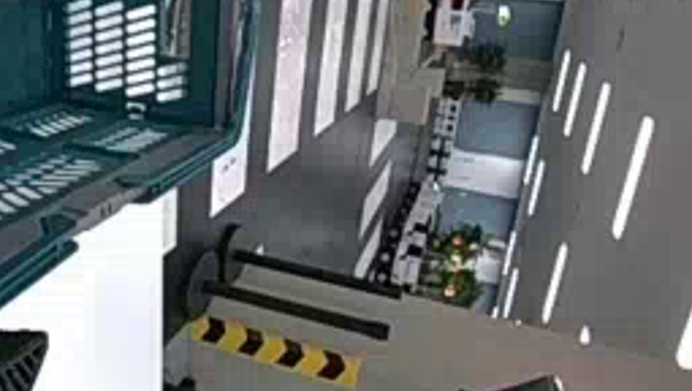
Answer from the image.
Q: Could you estimate how much farther the point at column 386, row 71 is from the camera than the point at column 335, row 6, in meters?
A: 2.61
Q: Could you estimate how much farther the point at column 237, row 207 is from the camera than the point at column 109, row 262, in meters?
A: 2.45
Q: Could you estimate how much farther the point at column 549, row 142 is from the camera than the point at column 109, row 9, in meters?
A: 11.60
Q: What's the distance between the point at column 386, row 71 and the point at column 109, row 262, in meters?
A: 6.31
Q: How far back from the lens is the point at column 324, row 205, in meters?
A: 5.05
Q: In the actual world, the point at column 335, row 6 is how far from the point at column 109, row 9, in meters?
A: 3.84
